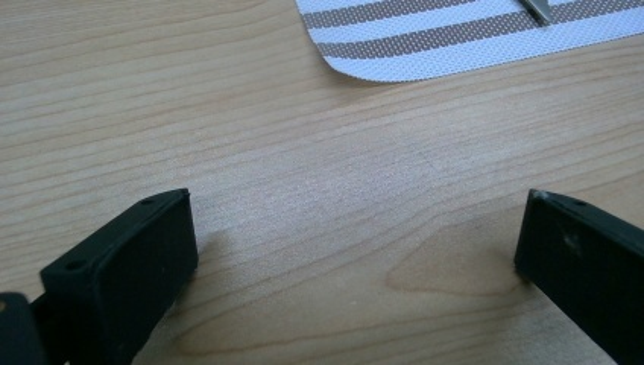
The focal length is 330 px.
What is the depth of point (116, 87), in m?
0.126
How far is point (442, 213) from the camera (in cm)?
10.4
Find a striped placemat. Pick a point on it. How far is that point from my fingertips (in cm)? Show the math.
Where the fingertips would meet: pixel (350, 205), depth ≈ 11.4 cm
Striped placemat: pixel (385, 41), depth ≈ 13.5 cm
Forward = object depth − fingertip depth = 13.5 − 11.4 = 2.1 cm
Right of the fingertips ≈ 1.6 cm
Down from the fingertips ≈ -6.6 cm
Distance = √(forward² + right² + down²) = √(2.1² + 1.6² + (-6.6)²) = 7.1 cm
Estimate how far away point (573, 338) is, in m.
0.088
